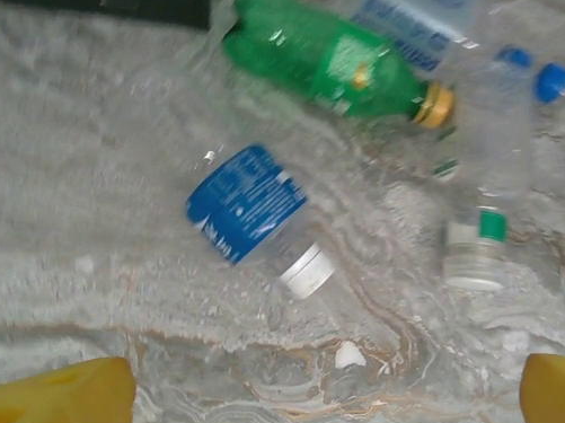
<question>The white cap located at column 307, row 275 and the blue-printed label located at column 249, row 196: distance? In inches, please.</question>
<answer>2.3 inches</answer>
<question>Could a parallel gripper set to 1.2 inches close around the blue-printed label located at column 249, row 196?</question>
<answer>no</answer>
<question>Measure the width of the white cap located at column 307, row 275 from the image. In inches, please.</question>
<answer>0.8 inches</answer>
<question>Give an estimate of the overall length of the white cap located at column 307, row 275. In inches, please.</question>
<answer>1.2 inches</answer>
